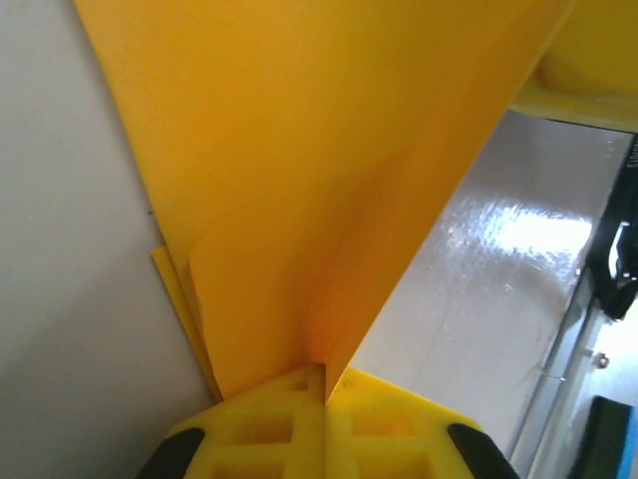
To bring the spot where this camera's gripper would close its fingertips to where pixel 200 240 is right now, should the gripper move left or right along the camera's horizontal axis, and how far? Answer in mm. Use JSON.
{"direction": "left", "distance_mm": 23}

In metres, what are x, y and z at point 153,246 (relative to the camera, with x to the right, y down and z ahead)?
(-0.029, 0.001, 0.069)

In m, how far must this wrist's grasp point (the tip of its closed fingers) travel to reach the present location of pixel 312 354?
0.01

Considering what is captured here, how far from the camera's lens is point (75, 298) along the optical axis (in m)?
0.06

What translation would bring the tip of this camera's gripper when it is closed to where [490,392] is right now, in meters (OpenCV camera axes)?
(0.070, 0.029, 0.068)

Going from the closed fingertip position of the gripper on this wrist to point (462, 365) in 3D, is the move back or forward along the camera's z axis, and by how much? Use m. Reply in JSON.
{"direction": "forward", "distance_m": 0.051}

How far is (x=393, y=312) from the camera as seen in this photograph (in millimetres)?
115

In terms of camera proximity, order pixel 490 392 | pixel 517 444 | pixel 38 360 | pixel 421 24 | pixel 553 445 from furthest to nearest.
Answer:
pixel 553 445, pixel 517 444, pixel 490 392, pixel 421 24, pixel 38 360

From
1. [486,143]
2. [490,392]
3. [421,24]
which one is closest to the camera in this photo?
[421,24]

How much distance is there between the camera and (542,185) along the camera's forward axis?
0.18m

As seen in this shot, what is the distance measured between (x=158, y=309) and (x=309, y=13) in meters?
0.06

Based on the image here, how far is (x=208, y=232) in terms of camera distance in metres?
0.07

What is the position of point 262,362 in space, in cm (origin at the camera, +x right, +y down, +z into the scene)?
(-1.2, 2.6, 8.1)

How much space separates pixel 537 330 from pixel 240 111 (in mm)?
181

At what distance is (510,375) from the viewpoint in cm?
17.3

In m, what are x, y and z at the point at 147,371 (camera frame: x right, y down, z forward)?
(-0.031, 0.024, 0.071)

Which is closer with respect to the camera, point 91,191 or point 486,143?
point 91,191

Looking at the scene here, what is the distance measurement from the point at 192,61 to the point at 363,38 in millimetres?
35

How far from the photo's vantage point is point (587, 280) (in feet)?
0.76

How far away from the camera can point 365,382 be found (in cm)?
8.0

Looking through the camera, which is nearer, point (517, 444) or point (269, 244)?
point (269, 244)

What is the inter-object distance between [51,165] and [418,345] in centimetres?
10.8

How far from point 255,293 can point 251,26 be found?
5.0 cm

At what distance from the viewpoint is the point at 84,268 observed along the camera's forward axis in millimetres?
63

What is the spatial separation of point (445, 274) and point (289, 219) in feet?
0.24

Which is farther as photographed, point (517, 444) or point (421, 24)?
point (517, 444)

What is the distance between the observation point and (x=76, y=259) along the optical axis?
62 mm
